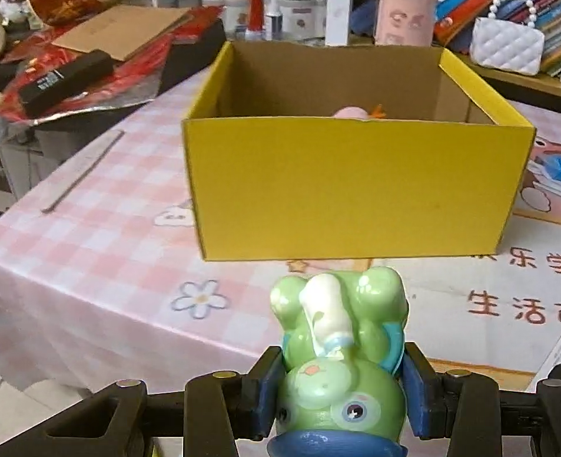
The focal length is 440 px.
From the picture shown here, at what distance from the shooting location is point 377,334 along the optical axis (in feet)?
0.43

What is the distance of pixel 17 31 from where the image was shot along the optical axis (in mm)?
987

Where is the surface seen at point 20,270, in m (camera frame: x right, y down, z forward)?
(-0.233, 0.034, 0.341)

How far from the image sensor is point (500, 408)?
82 mm

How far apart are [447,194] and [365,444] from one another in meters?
0.24

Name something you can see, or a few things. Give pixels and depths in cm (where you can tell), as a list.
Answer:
- white purse [506,45]: 63.3 cm
- pink toy [353,113]
- open yellow cardboard box [353,190]: 30.3 cm
- pink cylinder [403,16]: 55.6 cm

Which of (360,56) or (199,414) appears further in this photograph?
(360,56)

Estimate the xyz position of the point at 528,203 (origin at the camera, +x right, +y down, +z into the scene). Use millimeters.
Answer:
(257, -28, 407)

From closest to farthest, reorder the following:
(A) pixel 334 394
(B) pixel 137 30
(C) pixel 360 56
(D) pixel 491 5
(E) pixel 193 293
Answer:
(A) pixel 334 394
(E) pixel 193 293
(C) pixel 360 56
(D) pixel 491 5
(B) pixel 137 30

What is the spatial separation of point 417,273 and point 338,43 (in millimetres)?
533

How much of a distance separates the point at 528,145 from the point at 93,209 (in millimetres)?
388

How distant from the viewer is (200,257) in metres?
0.35

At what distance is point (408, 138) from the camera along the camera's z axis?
10.88 inches

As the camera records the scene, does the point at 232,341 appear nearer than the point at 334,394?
No

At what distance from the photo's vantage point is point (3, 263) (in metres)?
0.35

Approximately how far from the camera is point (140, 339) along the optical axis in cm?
30.8

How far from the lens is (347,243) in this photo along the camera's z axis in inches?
13.12

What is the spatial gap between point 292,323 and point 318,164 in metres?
0.17
